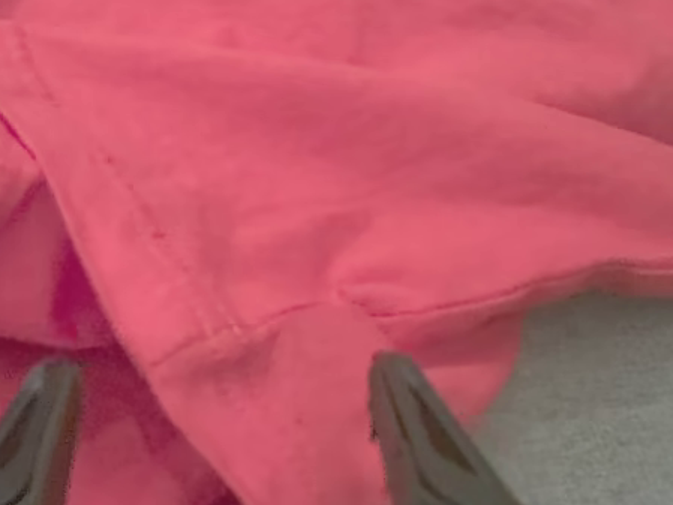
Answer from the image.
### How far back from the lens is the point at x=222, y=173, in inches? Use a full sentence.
In camera coordinates, the point at x=222, y=173 has a depth of 6.0 inches.

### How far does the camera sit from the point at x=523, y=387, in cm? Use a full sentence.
In camera coordinates, the point at x=523, y=387 has a depth of 18.8 centimeters.

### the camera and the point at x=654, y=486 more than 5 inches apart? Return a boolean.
true

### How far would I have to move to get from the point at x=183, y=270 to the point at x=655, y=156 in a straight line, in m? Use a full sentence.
The Euclidean distance from the point at x=183, y=270 to the point at x=655, y=156 measures 0.139 meters.

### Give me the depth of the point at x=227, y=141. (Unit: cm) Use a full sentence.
From the viewpoint of this photo, the point at x=227, y=141 is 15.8 centimeters away.

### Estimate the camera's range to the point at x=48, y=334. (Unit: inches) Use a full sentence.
The point at x=48, y=334 appears at a camera distance of 4.8 inches.

